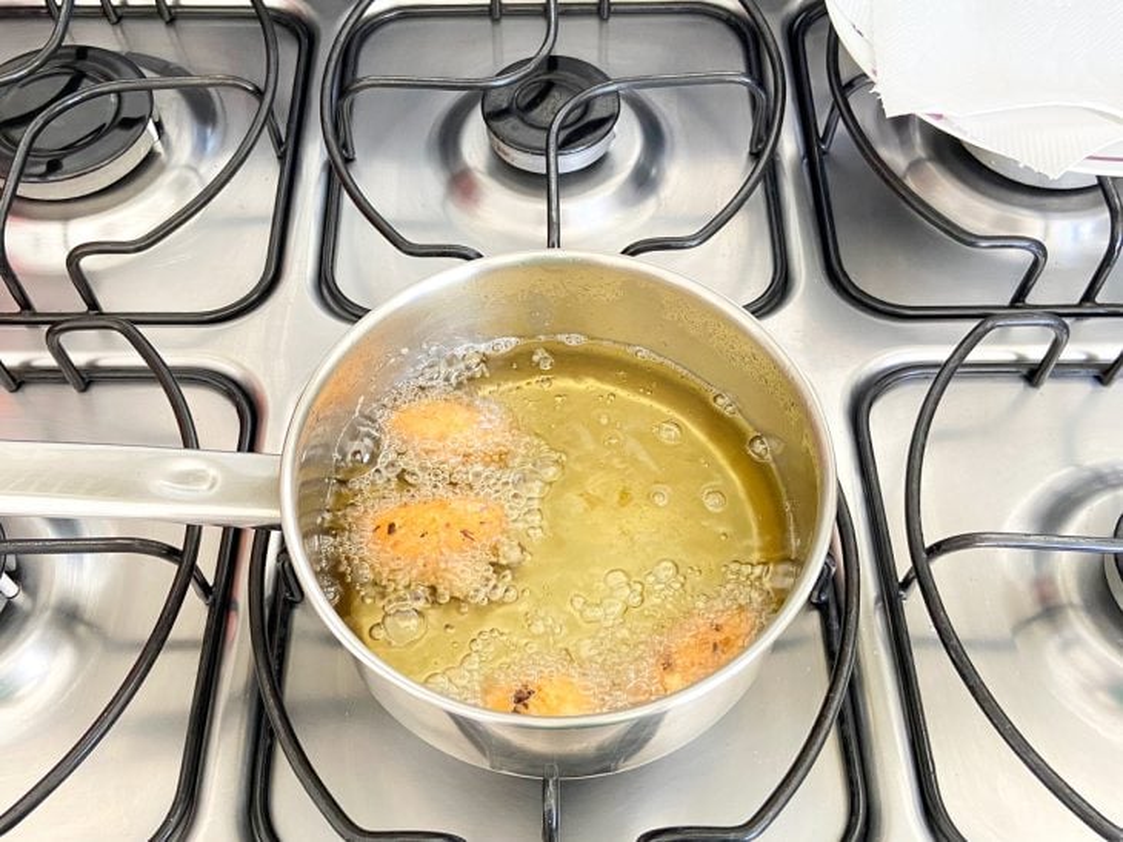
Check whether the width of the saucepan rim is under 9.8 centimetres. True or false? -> False
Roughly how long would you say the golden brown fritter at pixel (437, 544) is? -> 4.6 centimetres
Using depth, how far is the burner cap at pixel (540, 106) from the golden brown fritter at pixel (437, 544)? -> 19.9 centimetres
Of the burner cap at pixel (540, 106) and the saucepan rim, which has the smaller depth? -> The saucepan rim
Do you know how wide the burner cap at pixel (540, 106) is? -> 5.3 centimetres
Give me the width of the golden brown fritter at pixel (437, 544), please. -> 3.0 centimetres
